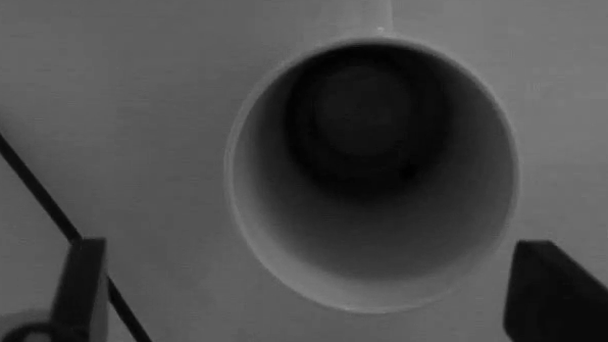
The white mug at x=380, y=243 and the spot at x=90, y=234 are 15.1 cm apart.
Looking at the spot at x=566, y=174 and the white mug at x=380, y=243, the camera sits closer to the white mug at x=380, y=243.
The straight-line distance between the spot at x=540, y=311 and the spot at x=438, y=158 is 14.0 cm.
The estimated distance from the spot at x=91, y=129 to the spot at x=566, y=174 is 20.0 cm.
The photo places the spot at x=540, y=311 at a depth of 15.7 cm.
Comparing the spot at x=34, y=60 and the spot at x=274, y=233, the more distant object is the spot at x=34, y=60.
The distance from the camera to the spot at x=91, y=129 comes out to 33.1 cm.
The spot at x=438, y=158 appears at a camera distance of 29.3 cm.
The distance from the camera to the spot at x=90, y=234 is 34.6 cm.
